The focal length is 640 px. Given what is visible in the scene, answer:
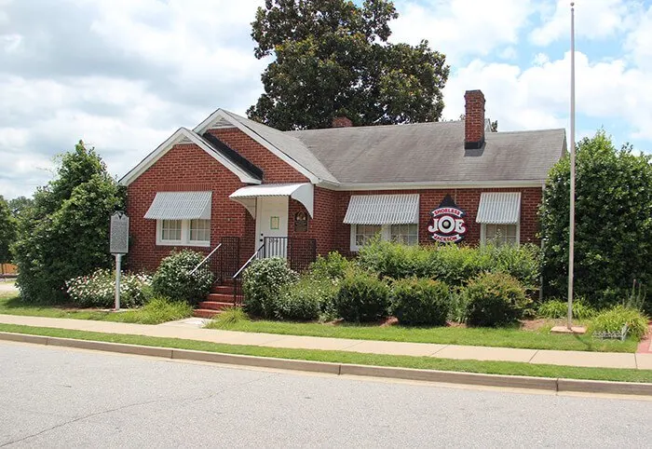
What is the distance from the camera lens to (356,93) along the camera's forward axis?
35.3 meters

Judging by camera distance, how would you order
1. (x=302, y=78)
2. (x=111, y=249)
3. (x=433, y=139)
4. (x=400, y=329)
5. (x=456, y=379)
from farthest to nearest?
(x=302, y=78) > (x=433, y=139) > (x=111, y=249) > (x=400, y=329) > (x=456, y=379)

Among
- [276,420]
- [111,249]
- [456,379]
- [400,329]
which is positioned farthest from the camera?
[111,249]

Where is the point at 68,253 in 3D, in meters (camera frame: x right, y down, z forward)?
(-7.31, 0.83, 18.25)

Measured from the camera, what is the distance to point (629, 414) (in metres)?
6.81

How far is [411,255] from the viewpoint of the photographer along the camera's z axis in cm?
1510

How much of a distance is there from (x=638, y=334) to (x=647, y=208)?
11.5 feet

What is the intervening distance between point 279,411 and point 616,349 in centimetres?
599

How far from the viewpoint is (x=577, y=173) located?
14.2m

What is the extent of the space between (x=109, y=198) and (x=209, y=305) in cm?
527

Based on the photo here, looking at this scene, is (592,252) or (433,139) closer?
(592,252)

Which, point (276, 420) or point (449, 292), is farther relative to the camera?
point (449, 292)

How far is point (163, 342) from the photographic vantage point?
11.6m

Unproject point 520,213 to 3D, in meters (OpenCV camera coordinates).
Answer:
(4.95, -0.27, 16.39)

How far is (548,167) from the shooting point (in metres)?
16.6

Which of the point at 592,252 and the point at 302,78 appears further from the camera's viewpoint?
the point at 302,78

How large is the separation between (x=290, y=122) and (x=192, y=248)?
58.4ft

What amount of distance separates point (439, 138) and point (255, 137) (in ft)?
19.6

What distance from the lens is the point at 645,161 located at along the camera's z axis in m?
13.9

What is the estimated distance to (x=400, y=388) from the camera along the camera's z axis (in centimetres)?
830

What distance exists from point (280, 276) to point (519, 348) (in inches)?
248

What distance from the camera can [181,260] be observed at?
1642 centimetres

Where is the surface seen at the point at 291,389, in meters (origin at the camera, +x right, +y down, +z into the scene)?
(-0.45, 2.11, 8.20)
